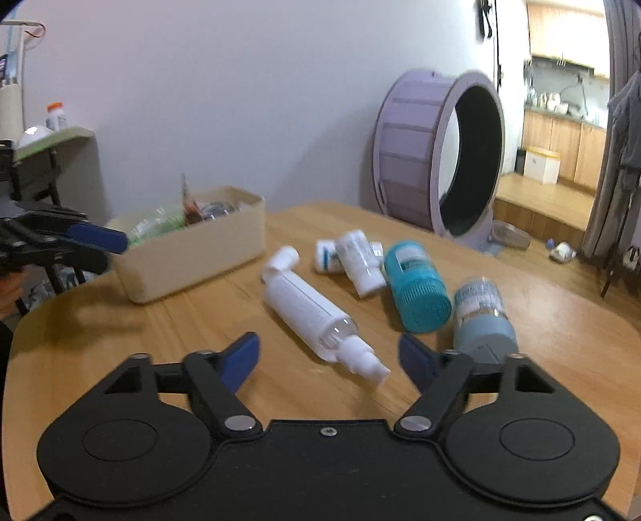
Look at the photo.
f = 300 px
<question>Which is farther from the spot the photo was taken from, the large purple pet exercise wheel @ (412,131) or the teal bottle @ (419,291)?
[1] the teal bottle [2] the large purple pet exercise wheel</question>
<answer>2</answer>
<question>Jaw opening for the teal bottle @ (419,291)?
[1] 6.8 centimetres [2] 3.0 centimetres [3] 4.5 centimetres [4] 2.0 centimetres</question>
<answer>3</answer>
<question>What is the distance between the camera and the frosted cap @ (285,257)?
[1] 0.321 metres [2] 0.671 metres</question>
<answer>1</answer>
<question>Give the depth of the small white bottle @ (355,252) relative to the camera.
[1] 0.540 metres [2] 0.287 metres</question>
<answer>2</answer>
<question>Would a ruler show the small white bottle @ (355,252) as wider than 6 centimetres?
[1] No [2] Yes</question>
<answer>1</answer>
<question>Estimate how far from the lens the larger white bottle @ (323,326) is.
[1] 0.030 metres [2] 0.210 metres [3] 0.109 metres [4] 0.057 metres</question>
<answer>2</answer>
